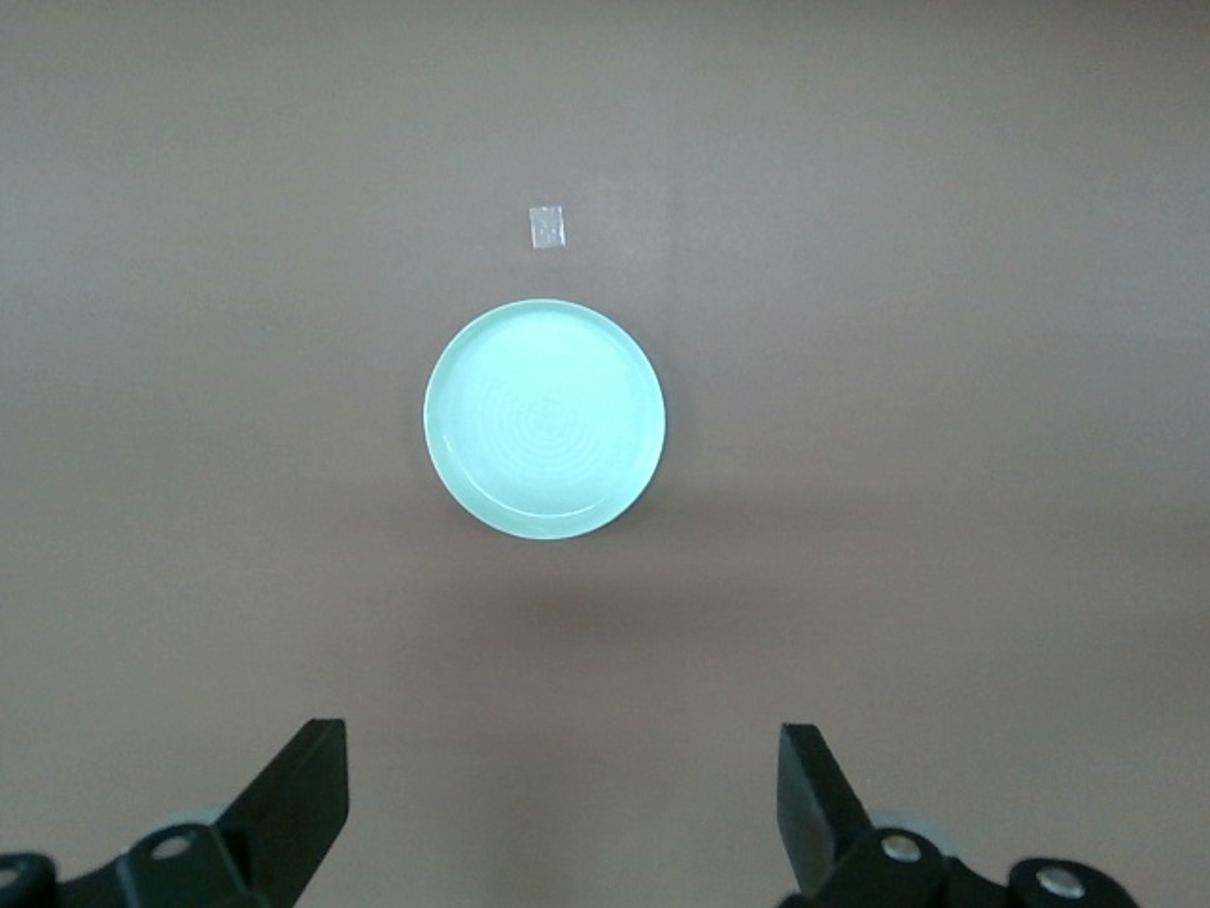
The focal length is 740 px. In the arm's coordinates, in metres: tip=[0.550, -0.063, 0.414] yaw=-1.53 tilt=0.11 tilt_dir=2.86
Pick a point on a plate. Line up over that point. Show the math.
Plate: at (543, 398)
Spot straight below the gripper: (616, 441)
Error right in the picture ≈ -0.056 m
Error up in the picture ≈ 0.035 m
Picture right, in the arm's axes = (cos(yaw), sin(yaw)) = (cos(-1.53), sin(-1.53)) = (0.041, -0.999)
Picture up, in the arm's axes = (-sin(yaw), cos(yaw)) = (0.999, 0.041)
Move = error right · picture right + error up · picture up = -0.056 · (0.041, -0.999) + 0.035 · (0.999, 0.041) = (0.033, 0.057) m
Goal = tip + move = (0.550, -0.063) + (0.033, 0.057) = (0.583, -0.006) m
Length of the move = √(0.033² + 0.057²) = 0.066 m
Lined up already (within 0.02 m)? 0.066 ≥ 0.02, so no
